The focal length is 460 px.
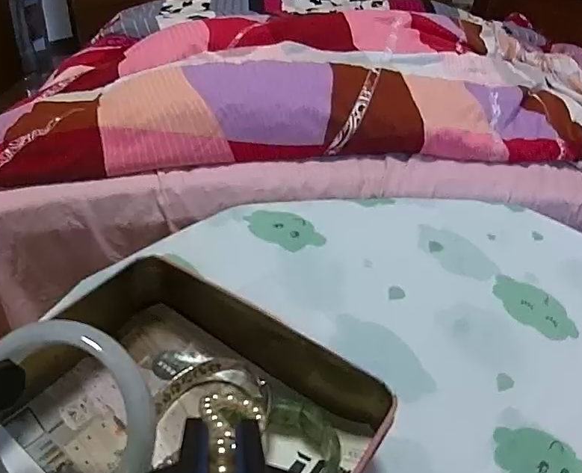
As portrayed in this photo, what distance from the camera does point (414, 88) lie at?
2.772 feet

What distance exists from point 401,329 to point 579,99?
1.086m

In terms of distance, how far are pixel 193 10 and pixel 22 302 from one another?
131.0 cm

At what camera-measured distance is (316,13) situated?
103.6 cm

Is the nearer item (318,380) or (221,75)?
(318,380)

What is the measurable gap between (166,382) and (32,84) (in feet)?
12.605

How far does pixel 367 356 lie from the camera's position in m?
0.248

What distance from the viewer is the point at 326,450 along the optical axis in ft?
0.600

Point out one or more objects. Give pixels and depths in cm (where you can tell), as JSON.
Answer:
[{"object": "printed leaflet", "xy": [81, 428], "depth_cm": 18.6}, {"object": "pearl strand", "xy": [219, 443]}]

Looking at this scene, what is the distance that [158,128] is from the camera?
2.333ft

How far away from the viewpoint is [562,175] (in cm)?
85.4

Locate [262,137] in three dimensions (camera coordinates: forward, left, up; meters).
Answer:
(0.743, 0.043, 0.163)

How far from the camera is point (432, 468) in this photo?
0.629 ft

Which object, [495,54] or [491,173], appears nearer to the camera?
[491,173]

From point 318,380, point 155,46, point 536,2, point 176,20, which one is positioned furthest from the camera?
point 536,2

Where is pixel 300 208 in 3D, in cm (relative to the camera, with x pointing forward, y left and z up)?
(36.1, -0.8, 2.2)

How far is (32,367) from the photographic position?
18.5cm

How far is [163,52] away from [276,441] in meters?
0.906
